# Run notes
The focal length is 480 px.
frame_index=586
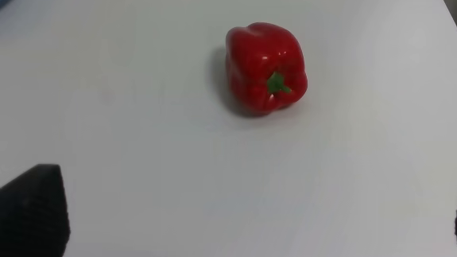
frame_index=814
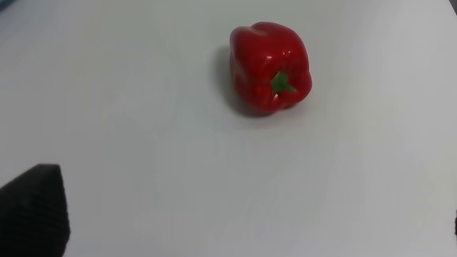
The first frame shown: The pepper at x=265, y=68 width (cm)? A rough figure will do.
7
